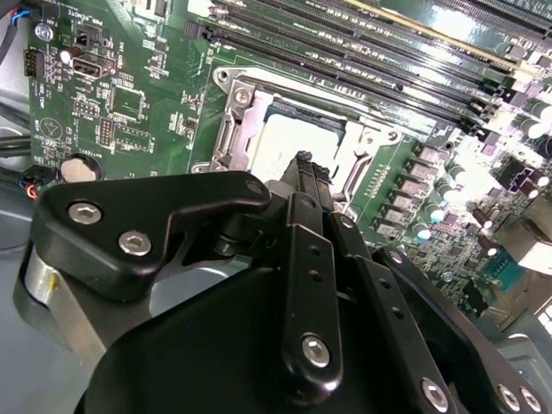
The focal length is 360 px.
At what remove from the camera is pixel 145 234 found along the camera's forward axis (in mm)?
75

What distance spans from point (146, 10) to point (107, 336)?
0.506 feet

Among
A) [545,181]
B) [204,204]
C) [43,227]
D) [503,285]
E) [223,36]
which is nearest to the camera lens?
[43,227]

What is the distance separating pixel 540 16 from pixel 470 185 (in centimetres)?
8.8

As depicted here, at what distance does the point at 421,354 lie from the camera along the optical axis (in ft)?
0.238

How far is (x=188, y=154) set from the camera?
0.200 metres

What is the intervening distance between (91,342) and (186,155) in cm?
14.6

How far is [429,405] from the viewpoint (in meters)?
0.061

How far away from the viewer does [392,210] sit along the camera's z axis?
0.206 metres

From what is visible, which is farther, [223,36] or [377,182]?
[377,182]

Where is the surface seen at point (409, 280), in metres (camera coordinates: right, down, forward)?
(0.041, 0.022, 0.108)

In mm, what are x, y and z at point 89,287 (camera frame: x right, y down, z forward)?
(-37, 16, 70)

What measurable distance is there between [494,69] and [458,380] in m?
0.147

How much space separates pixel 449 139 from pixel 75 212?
7.19 inches

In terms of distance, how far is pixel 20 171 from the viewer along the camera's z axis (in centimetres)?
22.7

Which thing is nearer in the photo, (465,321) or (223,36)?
(465,321)

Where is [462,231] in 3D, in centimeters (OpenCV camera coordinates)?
(11.7, 1.5, 21.9)

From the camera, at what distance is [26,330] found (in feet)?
0.541

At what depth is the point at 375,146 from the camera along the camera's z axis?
0.188 meters

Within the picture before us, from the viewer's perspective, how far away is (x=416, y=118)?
0.183 metres

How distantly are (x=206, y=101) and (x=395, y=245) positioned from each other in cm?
14.5

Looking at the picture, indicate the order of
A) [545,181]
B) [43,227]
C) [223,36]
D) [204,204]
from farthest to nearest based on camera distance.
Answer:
1. [545,181]
2. [223,36]
3. [204,204]
4. [43,227]
